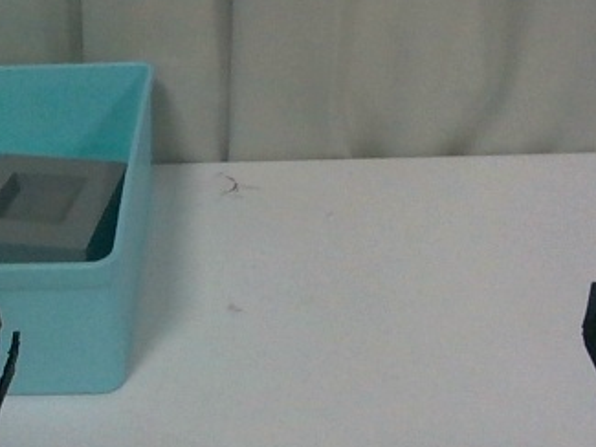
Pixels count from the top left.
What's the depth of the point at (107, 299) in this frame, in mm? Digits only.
362
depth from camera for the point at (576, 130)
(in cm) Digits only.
63.8
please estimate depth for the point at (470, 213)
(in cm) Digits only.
57.6
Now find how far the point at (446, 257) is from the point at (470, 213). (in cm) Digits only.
6.0
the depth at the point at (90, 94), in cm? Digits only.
53.5
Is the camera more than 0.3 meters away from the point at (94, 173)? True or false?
true
